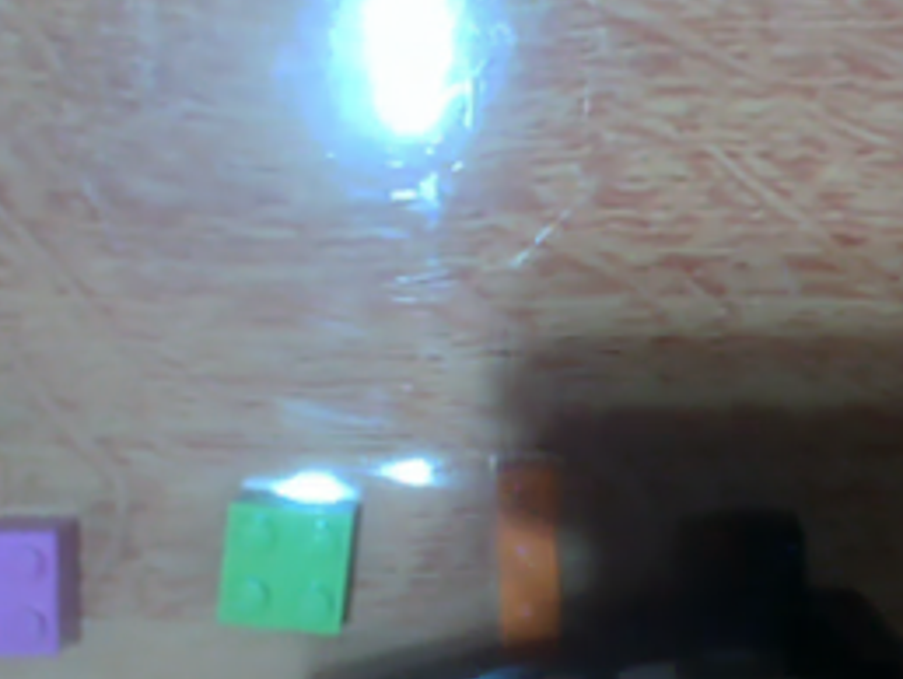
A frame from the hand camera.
The green brick at (285, 561) is approximately 0.6 in in width.
The camera sees the small pink brick at (5, 558) at a depth of 8.0 in.
